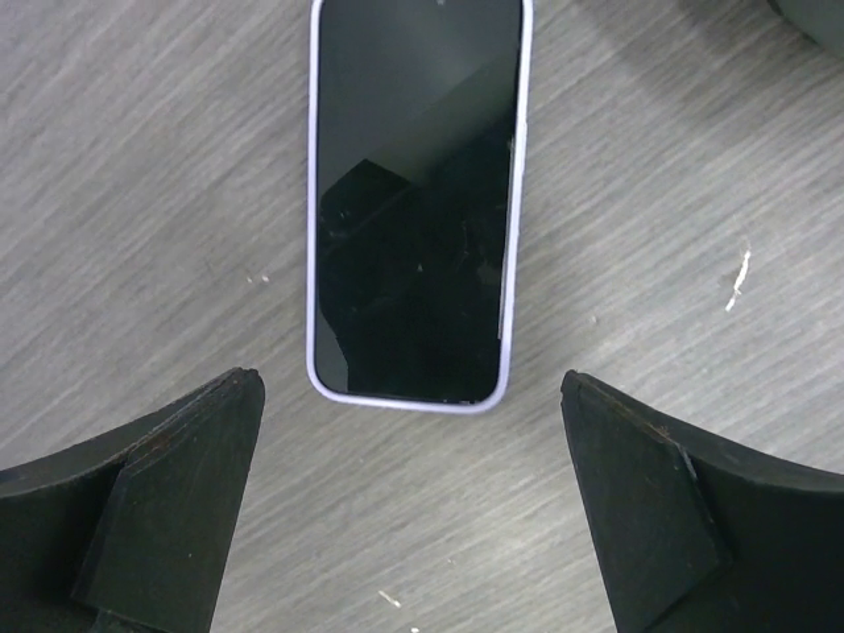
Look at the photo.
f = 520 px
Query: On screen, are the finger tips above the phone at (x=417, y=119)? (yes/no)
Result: No.
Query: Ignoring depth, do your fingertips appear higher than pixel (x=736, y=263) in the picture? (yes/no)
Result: No.
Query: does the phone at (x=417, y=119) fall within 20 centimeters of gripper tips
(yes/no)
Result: Yes.
